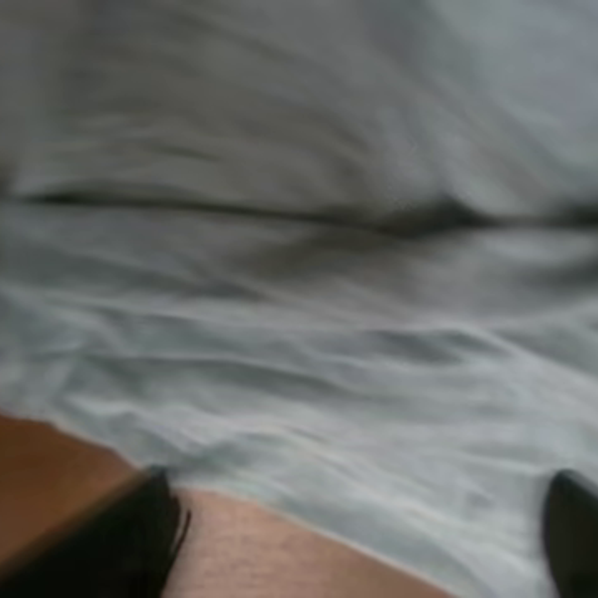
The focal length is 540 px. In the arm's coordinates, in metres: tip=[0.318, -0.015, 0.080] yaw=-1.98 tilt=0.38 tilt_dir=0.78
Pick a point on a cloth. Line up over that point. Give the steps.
Cloth: at (406, 254)
Going straight down, the gripper lands at: (453, 334)
Error right in the image ≈ -0.016 m
Error up in the image ≈ 0.025 m
Image right, in the arm's axes = (cos(yaw), sin(yaw)) = (cos(-1.98), sin(-1.98)) = (-0.398, -0.917)
Image up, in the arm's axes = (-sin(yaw), cos(yaw)) = (0.917, -0.398)
Move = error right × image right + error up × image up = -0.016 × (-0.398, -0.917) + 0.025 × (0.917, -0.398) = (0.029, 0.005) m
Target = tip + move = (0.318, -0.015) + (0.029, 0.005) = (0.347, -0.010) m
Distance to move = √(0.029² + 0.005²) = 0.029 m
Lined up to begin with (within 0.02 m)? 0.029 ≥ 0.02, so no
